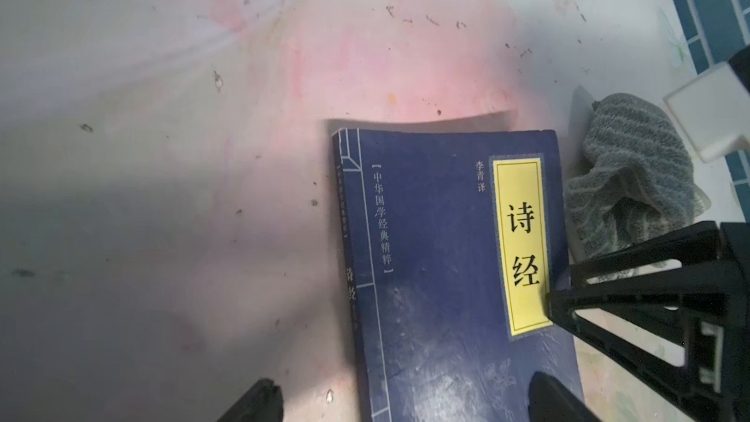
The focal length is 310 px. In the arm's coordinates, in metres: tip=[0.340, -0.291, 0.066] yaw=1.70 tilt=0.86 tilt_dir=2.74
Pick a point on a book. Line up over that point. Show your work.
Book: pixel (456, 246)
Going straight down, the gripper lands at: (354, 355)
Offset right in the image: about 0.048 m
Offset up in the image: about 0.044 m
Image right, in the arm's axes = (cos(yaw), sin(yaw)) = (cos(1.70), sin(1.70)) = (-0.129, 0.992)
Image up, in the arm's axes = (-sin(yaw), cos(yaw)) = (-0.992, -0.129)
Move = offset right * image right + offset up * image up = 0.048 * (-0.129, 0.992) + 0.044 * (-0.992, -0.129) = (-0.050, 0.042) m
Target = tip + move = (0.340, -0.291) + (-0.050, 0.042) = (0.290, -0.249) m
Distance to move = sqrt((-0.050)^2 + 0.042^2) = 0.065 m
Lined up already (within 0.02 m)? 0.065 >= 0.02, so no
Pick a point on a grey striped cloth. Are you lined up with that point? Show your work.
Grey striped cloth: pixel (634, 198)
Going straight down, the gripper lands at: (354, 355)
Offset right in the image: about 0.194 m
Offset up in the image: about 0.083 m
Image right, in the arm's axes = (cos(yaw), sin(yaw)) = (cos(1.70), sin(1.70)) = (-0.129, 0.992)
Image up, in the arm's axes = (-sin(yaw), cos(yaw)) = (-0.992, -0.129)
Move = offset right * image right + offset up * image up = 0.194 * (-0.129, 0.992) + 0.083 * (-0.992, -0.129) = (-0.107, 0.182) m
Target = tip + move = (0.340, -0.291) + (-0.107, 0.182) = (0.233, -0.109) m
Distance to move = sqrt((-0.107)^2 + 0.182^2) = 0.211 m
Lined up (within 0.02 m)? 0.211 >= 0.02, so no
